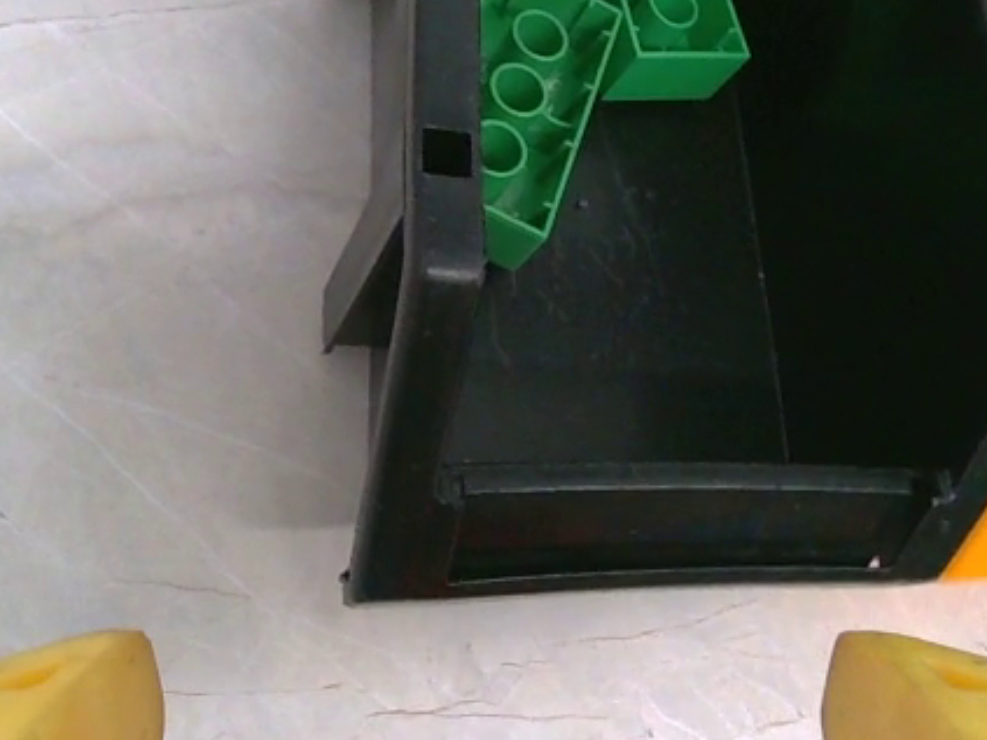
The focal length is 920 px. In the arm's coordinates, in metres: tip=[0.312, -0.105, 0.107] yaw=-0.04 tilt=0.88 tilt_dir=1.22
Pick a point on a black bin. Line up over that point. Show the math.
Black bin: at (430, 239)
Spot straight below the gripper: (325, 688)
Error right in the image ≈ -0.005 m, ignoring height (the point only appears right of the landing spot because of the viewpoint)
Error up in the image ≈ 0.054 m
Image right, in the arm's axes = (cos(yaw), sin(yaw)) = (cos(-0.04), sin(-0.04)) = (0.999, -0.040)
Image up, in the arm's axes = (-sin(yaw), cos(yaw)) = (0.040, 0.999)
Move = error right * image right + error up * image up = -0.005 * (0.999, -0.040) + 0.054 * (0.040, 0.999) = (-0.003, 0.054) m
New position = tip + move = (0.312, -0.105) + (-0.003, 0.054) = (0.309, -0.051) m
Distance to move = sqrt((-0.003)^2 + 0.054^2) = 0.054 m
Lined up already (within 0.02 m)? 0.054 >= 0.02, so no
